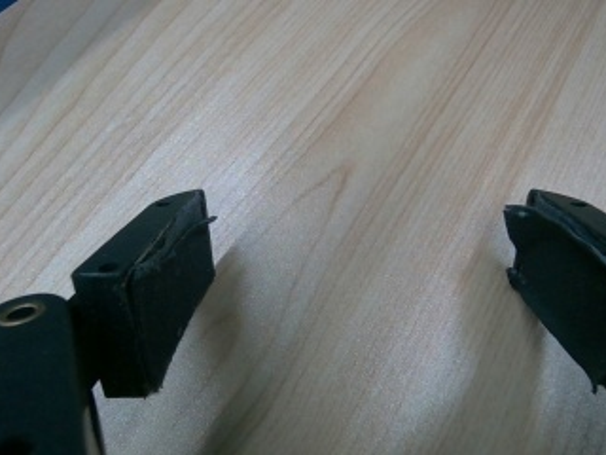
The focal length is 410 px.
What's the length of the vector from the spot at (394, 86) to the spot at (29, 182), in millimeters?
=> 110 mm
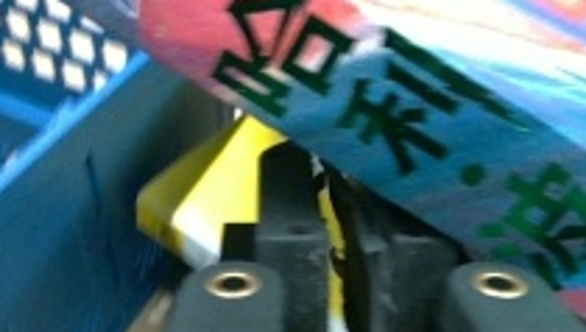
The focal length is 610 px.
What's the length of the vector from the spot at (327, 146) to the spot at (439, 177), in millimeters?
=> 17 mm
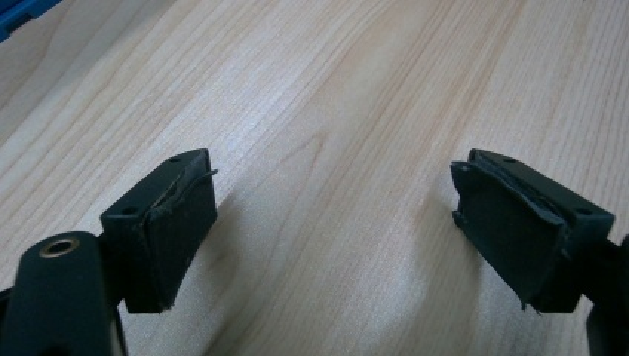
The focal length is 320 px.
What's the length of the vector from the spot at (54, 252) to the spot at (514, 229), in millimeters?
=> 93 mm
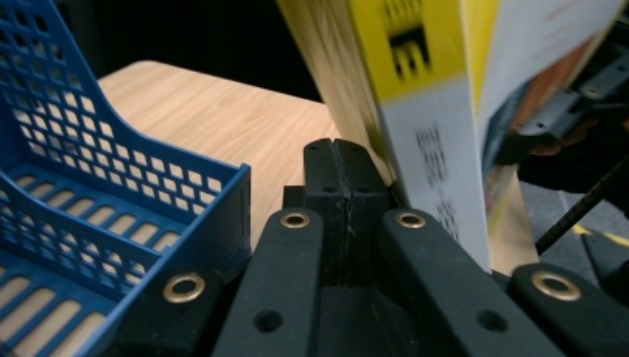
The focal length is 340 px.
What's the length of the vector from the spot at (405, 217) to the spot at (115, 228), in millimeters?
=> 291 mm
